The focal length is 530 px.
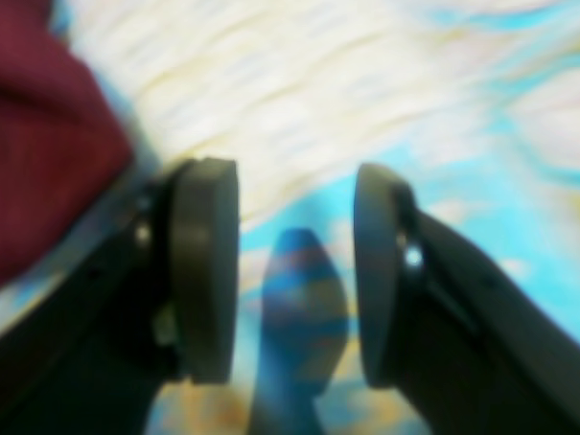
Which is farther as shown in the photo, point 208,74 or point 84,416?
point 208,74

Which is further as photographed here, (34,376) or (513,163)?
(513,163)

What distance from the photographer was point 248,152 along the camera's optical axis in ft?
0.518

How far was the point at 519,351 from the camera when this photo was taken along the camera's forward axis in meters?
0.065

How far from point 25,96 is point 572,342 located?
15.5 cm

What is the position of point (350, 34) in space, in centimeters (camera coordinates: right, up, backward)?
(1.8, 5.3, -15.5)

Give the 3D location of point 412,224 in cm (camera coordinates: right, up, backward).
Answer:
(2.0, -0.1, -8.7)

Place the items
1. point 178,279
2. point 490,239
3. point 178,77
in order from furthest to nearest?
point 178,77, point 490,239, point 178,279

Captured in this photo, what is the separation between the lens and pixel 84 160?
6.00 inches

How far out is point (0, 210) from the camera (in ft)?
0.501

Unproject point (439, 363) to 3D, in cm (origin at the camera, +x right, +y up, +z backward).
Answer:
(2.3, -2.3, -8.1)

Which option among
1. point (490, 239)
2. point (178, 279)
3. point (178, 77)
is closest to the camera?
point (178, 279)

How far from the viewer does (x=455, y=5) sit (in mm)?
148

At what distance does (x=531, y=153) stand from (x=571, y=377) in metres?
0.089

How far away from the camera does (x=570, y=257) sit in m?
0.131

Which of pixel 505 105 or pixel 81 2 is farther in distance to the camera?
pixel 81 2

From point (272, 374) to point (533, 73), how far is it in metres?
0.107

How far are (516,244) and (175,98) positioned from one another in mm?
109

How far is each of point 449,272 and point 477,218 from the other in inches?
2.53

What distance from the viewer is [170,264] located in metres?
0.086

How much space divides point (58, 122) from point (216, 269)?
9.7 centimetres

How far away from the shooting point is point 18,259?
15.3 cm

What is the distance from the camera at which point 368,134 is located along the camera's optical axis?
14.9 cm
